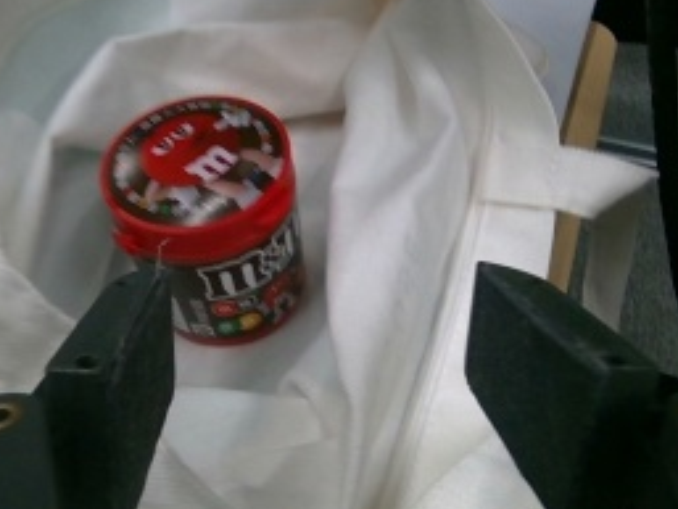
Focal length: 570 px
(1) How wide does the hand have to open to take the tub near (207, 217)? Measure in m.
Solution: 0.058 m
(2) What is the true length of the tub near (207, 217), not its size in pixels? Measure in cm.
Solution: 9.2 cm
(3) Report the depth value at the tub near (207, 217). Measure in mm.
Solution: 173 mm
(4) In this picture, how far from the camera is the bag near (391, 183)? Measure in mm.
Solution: 198 mm
